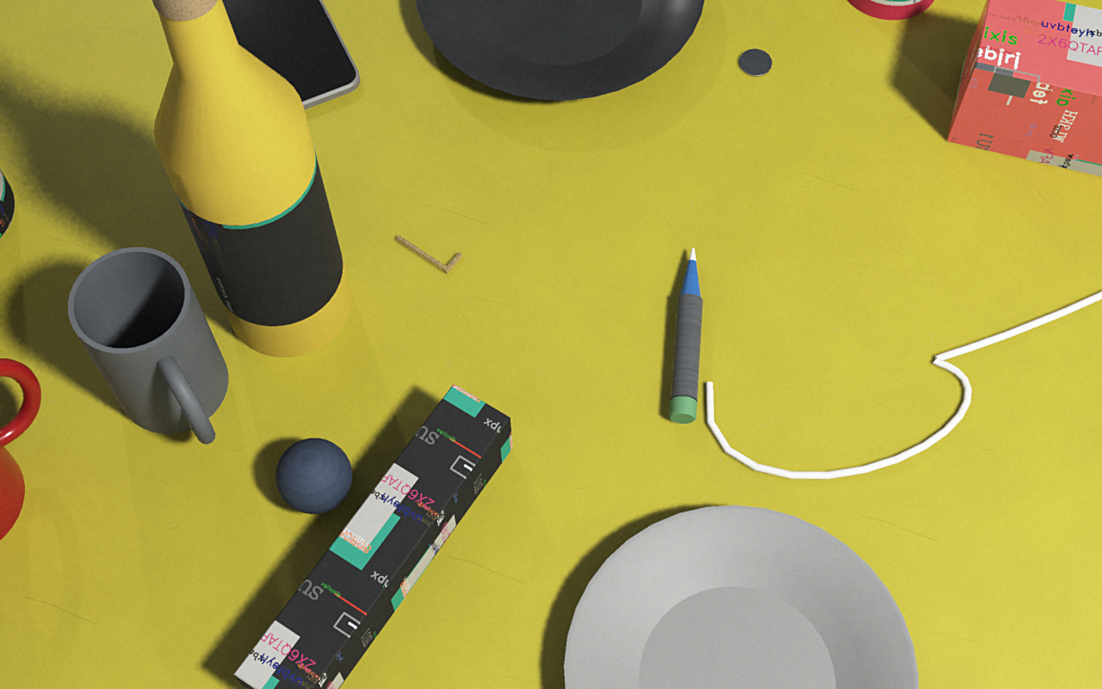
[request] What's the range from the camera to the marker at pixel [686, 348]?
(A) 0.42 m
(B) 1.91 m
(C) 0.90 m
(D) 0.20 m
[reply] (C) 0.90 m
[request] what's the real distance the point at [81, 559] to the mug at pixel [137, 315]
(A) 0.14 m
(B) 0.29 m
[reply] (A) 0.14 m
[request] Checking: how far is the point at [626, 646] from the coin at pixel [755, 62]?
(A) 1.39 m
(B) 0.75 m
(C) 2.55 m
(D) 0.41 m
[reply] (D) 0.41 m
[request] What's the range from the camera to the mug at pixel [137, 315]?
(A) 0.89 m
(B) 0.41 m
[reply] (A) 0.89 m
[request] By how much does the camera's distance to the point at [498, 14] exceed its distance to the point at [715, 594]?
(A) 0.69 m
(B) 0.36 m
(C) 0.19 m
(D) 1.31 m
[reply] (C) 0.19 m
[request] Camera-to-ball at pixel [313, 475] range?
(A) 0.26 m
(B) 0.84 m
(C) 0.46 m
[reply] (B) 0.84 m
